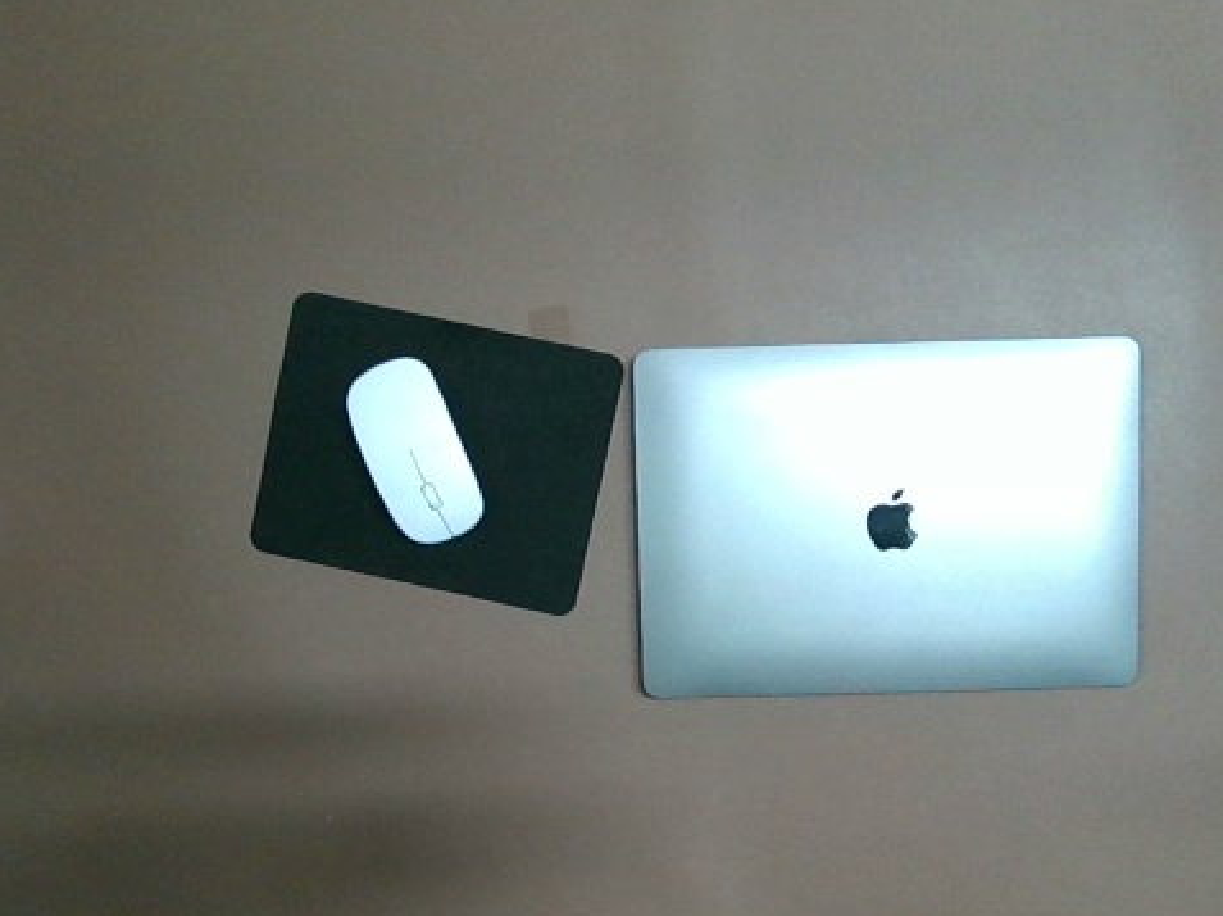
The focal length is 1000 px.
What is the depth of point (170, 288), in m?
0.605
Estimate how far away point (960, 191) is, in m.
0.590
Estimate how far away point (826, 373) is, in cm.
59.5
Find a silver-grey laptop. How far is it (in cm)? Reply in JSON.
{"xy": [883, 517], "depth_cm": 60.0}
